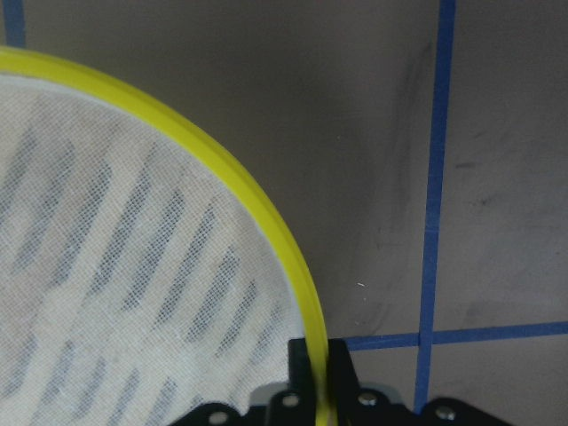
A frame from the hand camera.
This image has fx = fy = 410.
- Could you estimate how far point column 63, row 38 is from the camera, in cm?
- About 22.0 centimeters
- i need the depth for point column 502, row 211
(Unit: cm)
- About 27.4 centimeters
- Tell me which of point column 73, row 66 and point column 8, row 238 is more distant from the lens.
- Point column 8, row 238
- I need the actual distance from point column 43, row 114 to point column 8, row 238, not the on-screen one. (Unit: cm)
- About 5.1 centimeters
- What depth does the camera see point column 194, row 199 at, in cm?
- About 15.5 centimeters
- I need to know which is nearer the camera, point column 526, row 58 or point column 43, row 114.
- Point column 43, row 114
- Point column 526, row 58 and point column 502, row 211: distance, in cm?
- About 9.8 centimeters
